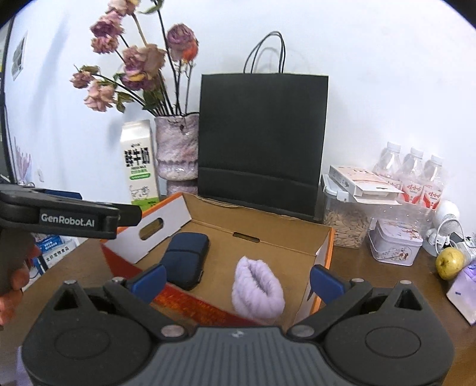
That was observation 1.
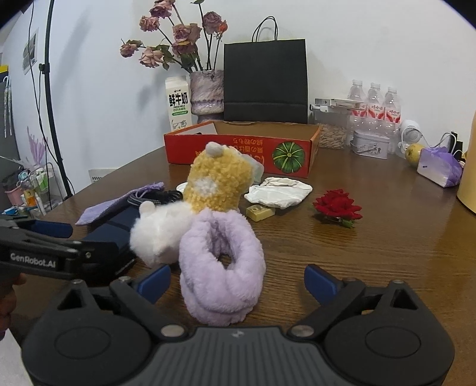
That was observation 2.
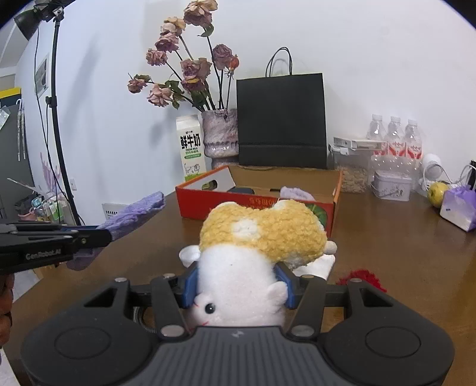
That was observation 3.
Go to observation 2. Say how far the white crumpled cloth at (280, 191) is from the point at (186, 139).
25.3cm
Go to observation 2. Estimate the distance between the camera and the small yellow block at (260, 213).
26.2cm
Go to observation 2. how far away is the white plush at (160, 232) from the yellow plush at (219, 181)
6.5cm
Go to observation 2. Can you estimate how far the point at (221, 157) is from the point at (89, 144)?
124.8cm
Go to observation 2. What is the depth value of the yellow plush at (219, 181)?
18.6cm
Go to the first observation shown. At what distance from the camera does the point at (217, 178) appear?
45.3cm
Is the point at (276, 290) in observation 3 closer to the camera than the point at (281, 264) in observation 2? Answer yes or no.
yes
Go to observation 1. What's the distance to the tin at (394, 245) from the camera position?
34.7cm
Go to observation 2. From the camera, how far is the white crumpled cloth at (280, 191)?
29.5cm
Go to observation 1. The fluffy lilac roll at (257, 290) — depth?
25.3cm
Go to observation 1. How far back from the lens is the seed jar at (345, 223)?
39.2cm
